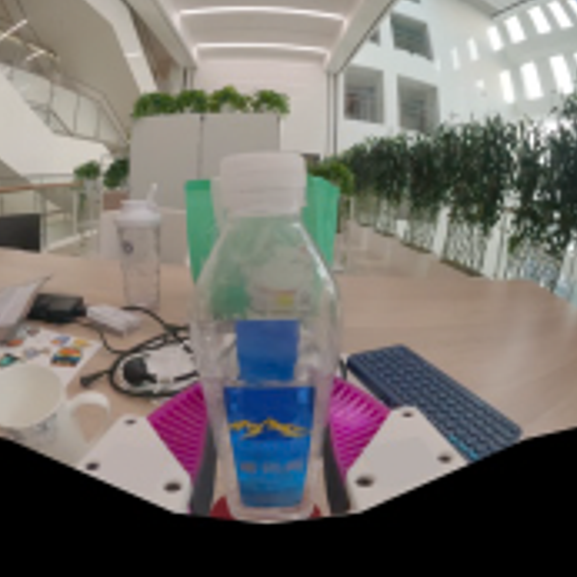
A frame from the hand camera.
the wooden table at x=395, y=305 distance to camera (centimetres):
67.2
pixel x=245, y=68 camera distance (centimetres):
610.5
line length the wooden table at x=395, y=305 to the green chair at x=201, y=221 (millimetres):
477
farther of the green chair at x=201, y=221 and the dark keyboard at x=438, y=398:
green chair
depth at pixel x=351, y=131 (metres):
6.346
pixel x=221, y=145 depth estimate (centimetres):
251.4
